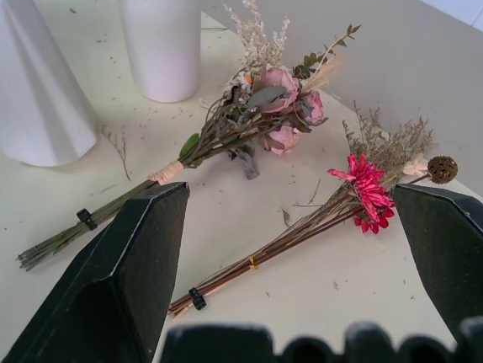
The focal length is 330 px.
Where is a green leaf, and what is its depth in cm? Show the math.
Position in the image: (193, 141)
Edges: (180, 158), (198, 133)
Apparent span = sqrt((198 - 180)^2 + (158 - 133)^2) = 31 px
Actual span: about 2.6 cm
Depth = focal length * actual span / apparent span = 330 * 2.6 / 31 = 27.7 cm
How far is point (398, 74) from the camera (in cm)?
48.2
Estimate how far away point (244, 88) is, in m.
0.287
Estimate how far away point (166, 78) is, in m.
0.339
